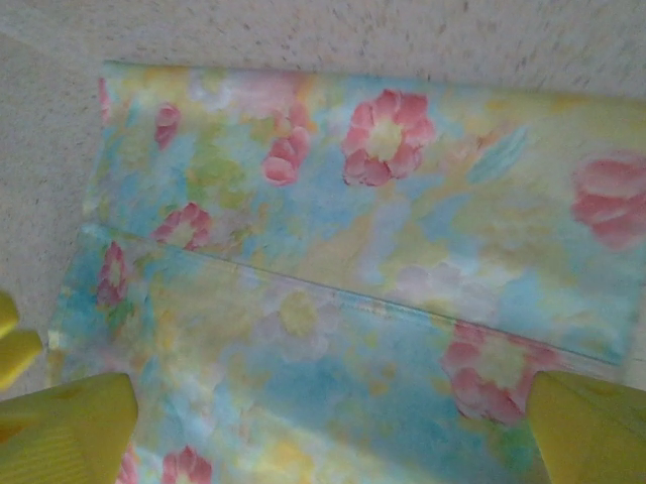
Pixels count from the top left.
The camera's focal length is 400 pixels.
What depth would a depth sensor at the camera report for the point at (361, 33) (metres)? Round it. 0.22m
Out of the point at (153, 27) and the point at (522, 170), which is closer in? the point at (522, 170)
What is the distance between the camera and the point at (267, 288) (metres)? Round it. 0.23m
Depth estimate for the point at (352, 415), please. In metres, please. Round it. 0.18m
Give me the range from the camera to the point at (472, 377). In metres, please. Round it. 0.17m
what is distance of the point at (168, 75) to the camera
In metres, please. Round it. 0.30m
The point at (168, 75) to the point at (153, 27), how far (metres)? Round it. 0.05m
